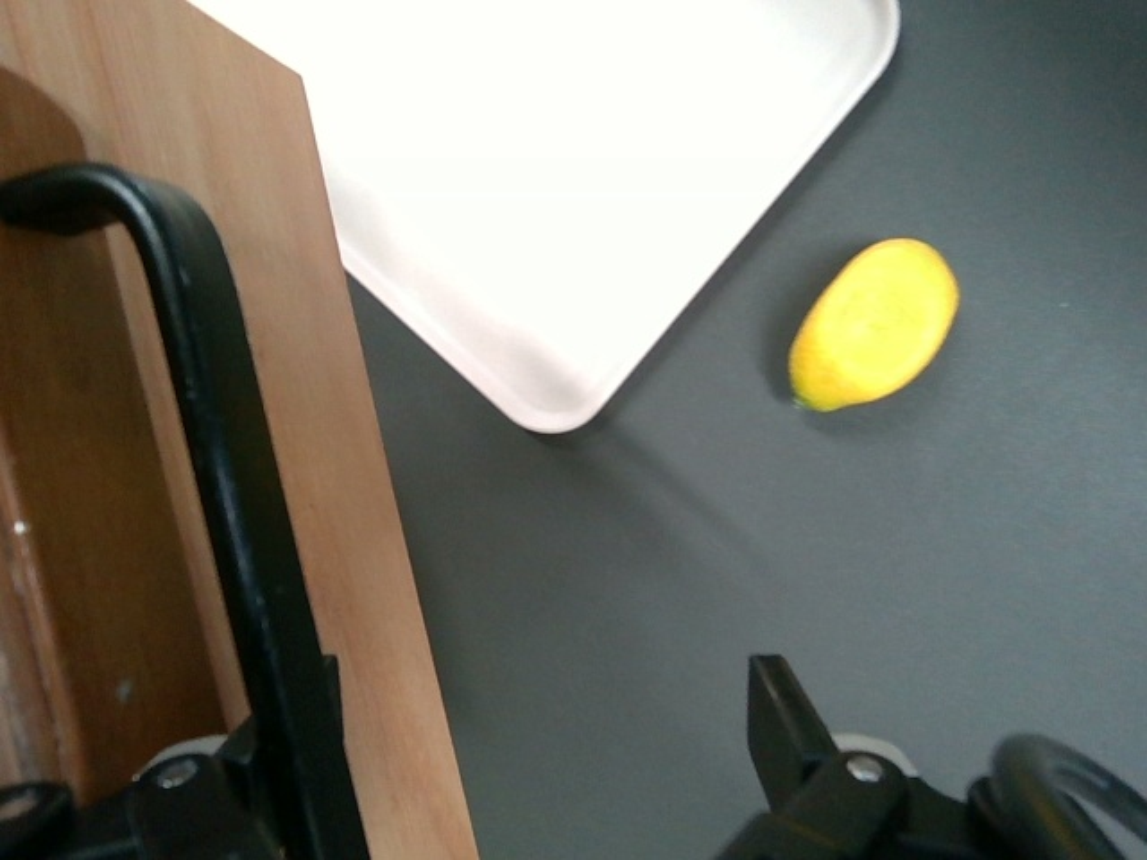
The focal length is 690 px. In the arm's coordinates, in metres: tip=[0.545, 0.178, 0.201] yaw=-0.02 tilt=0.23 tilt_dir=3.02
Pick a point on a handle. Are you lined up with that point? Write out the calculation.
Handle: at (74, 197)
Where the gripper would land: (661, 487)
Offset right in the image: about -0.062 m
Offset up in the image: about 0.098 m
Image right, in the arm's axes = (cos(yaw), sin(yaw)) = (cos(-0.02), sin(-0.02)) = (1.000, -0.020)
Image up, in the arm's axes = (-sin(yaw), cos(yaw)) = (0.020, 1.000)
Move = offset right * image right + offset up * image up = -0.062 * (1.000, -0.020) + 0.098 * (0.020, 1.000) = (-0.060, 0.099) m
Target = tip + move = (0.545, 0.178) + (-0.060, 0.099) = (0.485, 0.277) m
Distance to move = sqrt((-0.060)^2 + 0.099^2) = 0.116 m
Lined up (within 0.02 m)? 0.116 >= 0.02, so no
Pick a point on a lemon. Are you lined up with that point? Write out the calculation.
Lemon: at (873, 330)
Where the gripper would land: (661, 487)
Offset right in the image: about 0.097 m
Offset up in the image: about 0.078 m
Image right, in the arm's axes = (cos(yaw), sin(yaw)) = (cos(-0.02), sin(-0.02)) = (1.000, -0.020)
Image up, in the arm's axes = (-sin(yaw), cos(yaw)) = (0.020, 1.000)
Move = offset right * image right + offset up * image up = 0.097 * (1.000, -0.020) + 0.078 * (0.020, 1.000) = (0.099, 0.076) m
Target = tip + move = (0.545, 0.178) + (0.099, 0.076) = (0.644, 0.254) m
Distance to move = sqrt(0.099^2 + 0.076^2) = 0.125 m
Lined up (within 0.02 m)? 0.125 >= 0.02, so no
